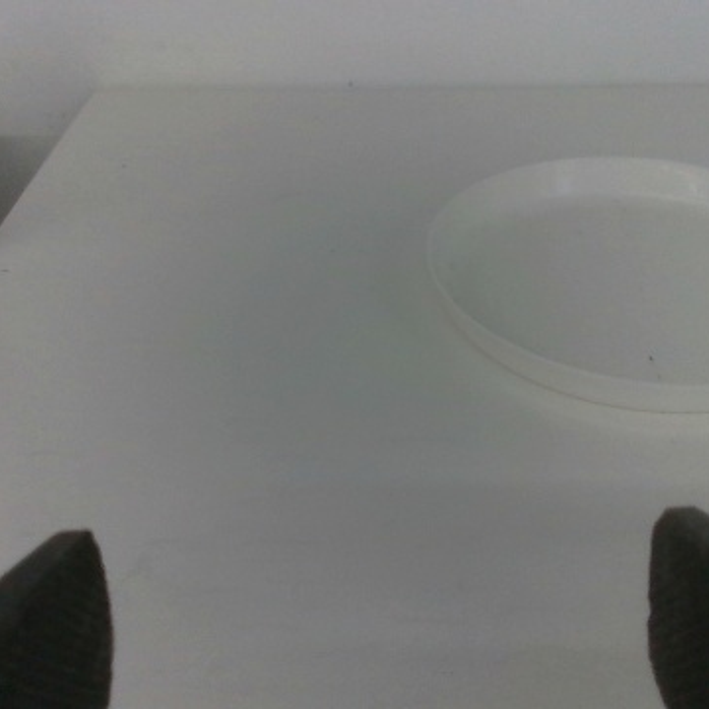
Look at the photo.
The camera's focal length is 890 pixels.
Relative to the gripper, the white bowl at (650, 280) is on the right.
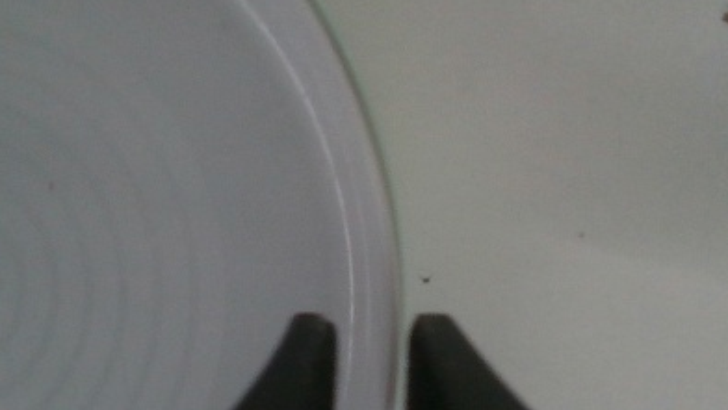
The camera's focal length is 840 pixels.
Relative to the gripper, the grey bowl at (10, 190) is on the left.
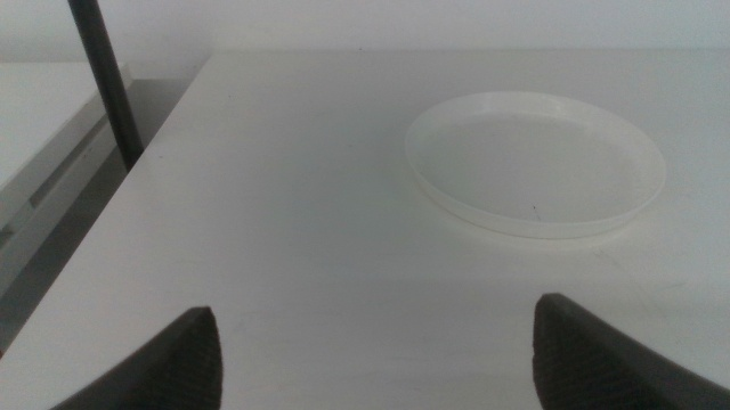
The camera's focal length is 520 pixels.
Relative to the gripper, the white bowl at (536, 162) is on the right.
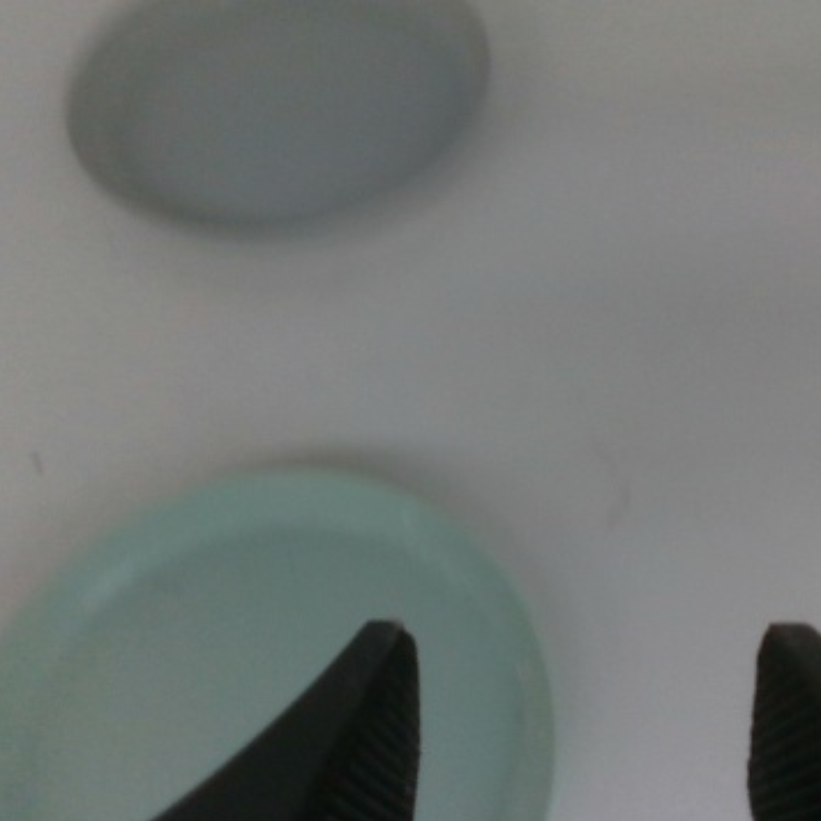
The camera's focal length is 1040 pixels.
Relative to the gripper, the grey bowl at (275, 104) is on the left.
